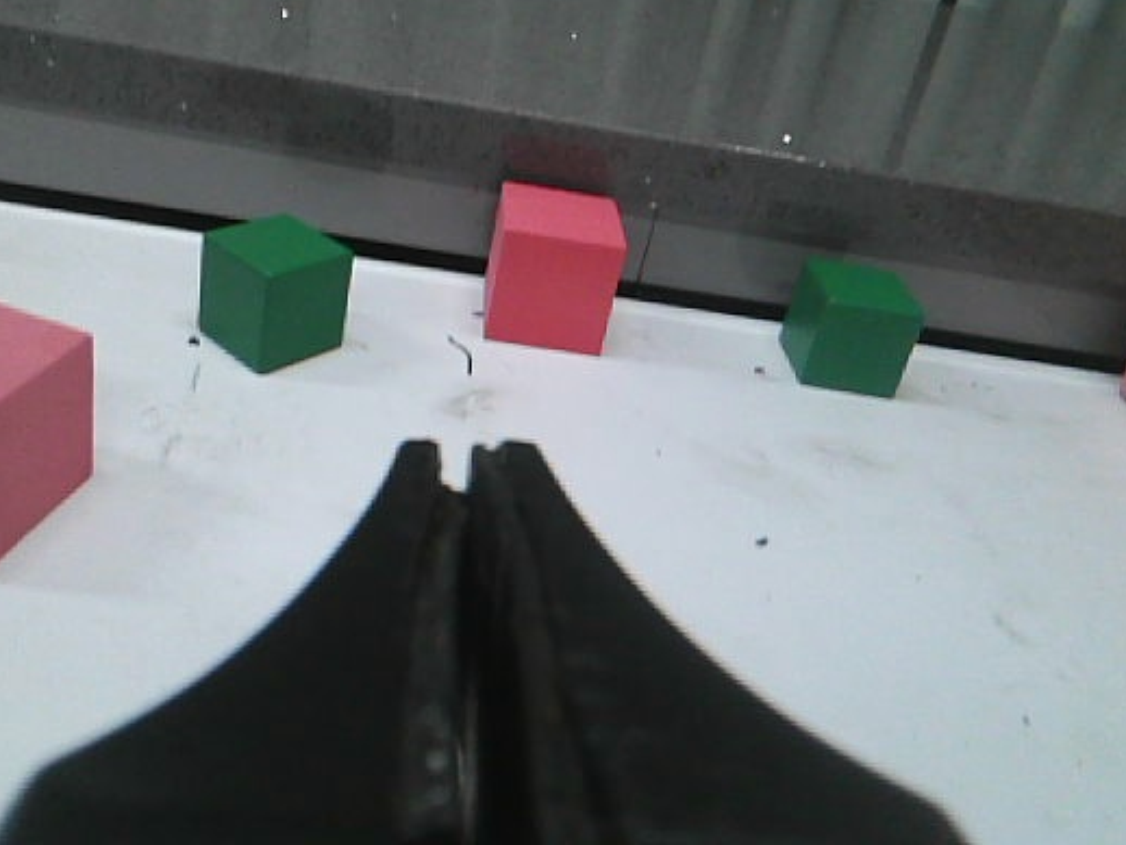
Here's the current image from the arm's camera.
Q: Let's figure out how wide the green cube at (272, 279) is. In meters, please.
A: 0.064 metres
